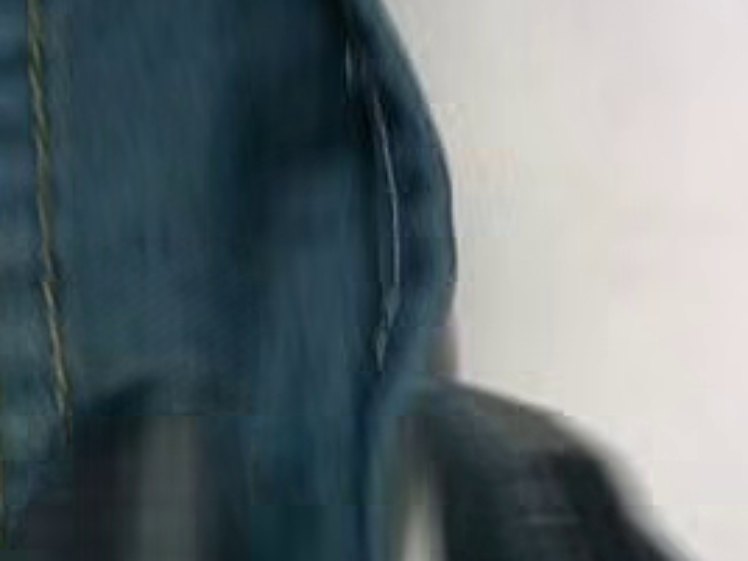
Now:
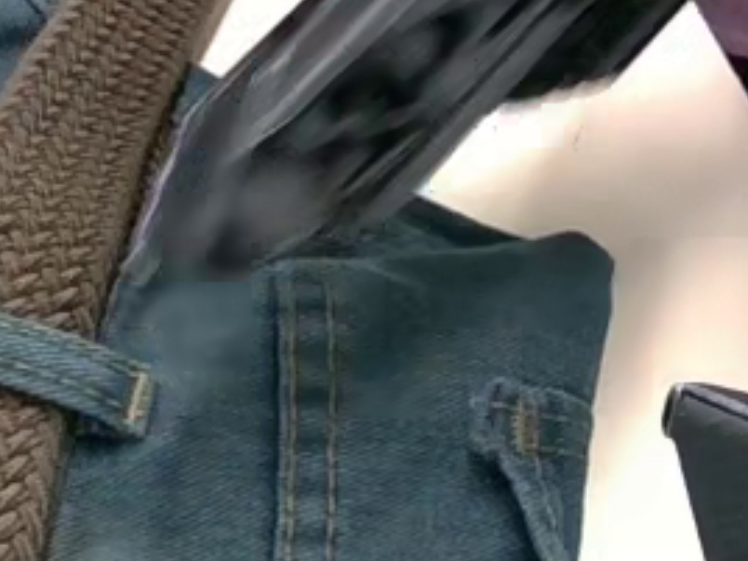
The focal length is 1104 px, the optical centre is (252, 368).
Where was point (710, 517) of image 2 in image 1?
on the gripper
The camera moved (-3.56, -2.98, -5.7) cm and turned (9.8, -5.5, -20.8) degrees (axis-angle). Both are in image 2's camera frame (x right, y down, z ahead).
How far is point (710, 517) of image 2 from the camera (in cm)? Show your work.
Match in image 1: it moves with the camera, so can't triangulate
Depth ≈ 9.6 cm
